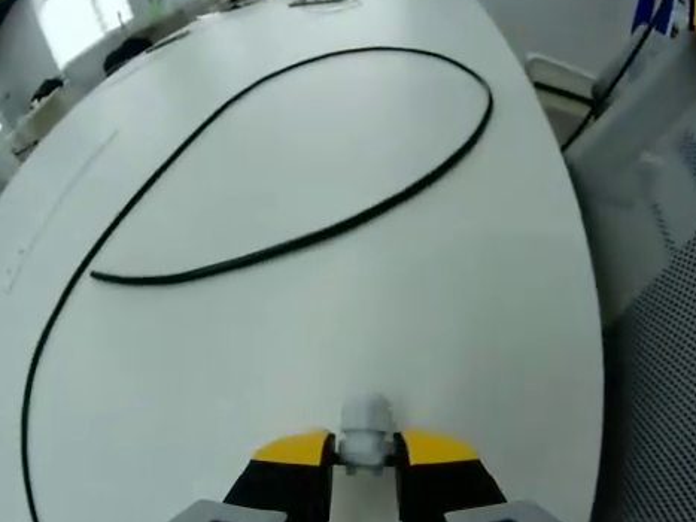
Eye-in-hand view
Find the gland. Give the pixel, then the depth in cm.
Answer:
column 368, row 427, 10.0 cm
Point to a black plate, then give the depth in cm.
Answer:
not in this picture
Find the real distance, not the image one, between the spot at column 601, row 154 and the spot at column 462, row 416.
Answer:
22.7 cm
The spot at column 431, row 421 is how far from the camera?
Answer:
12.3 cm
